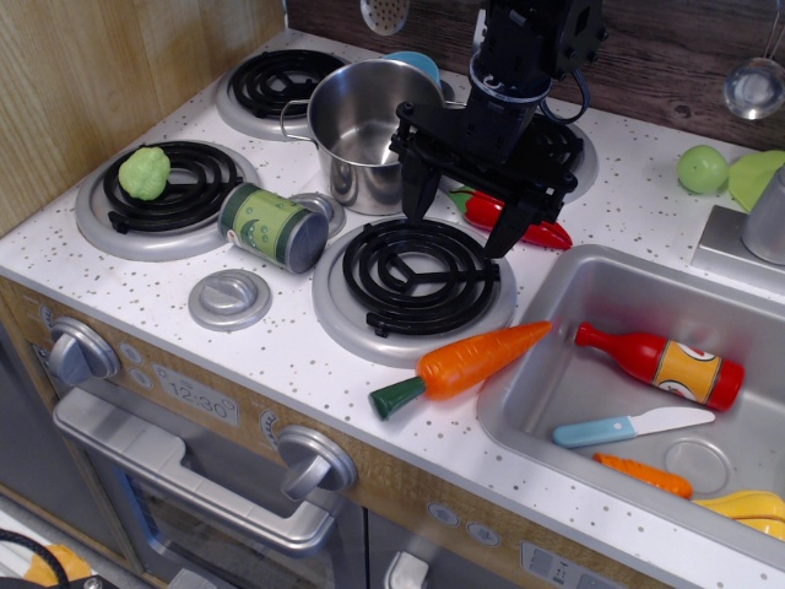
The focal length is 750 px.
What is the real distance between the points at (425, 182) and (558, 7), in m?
0.14
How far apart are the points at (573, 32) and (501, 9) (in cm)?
3.4
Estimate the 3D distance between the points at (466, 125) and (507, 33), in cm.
5.5
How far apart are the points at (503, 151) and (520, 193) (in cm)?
3.3
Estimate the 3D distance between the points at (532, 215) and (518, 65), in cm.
9.0
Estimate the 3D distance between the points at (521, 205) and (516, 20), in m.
0.10
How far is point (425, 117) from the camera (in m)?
0.40
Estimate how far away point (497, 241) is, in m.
0.42
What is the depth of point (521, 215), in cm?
39.6
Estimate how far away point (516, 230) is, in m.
0.41
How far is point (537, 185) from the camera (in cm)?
39.6
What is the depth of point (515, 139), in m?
0.37
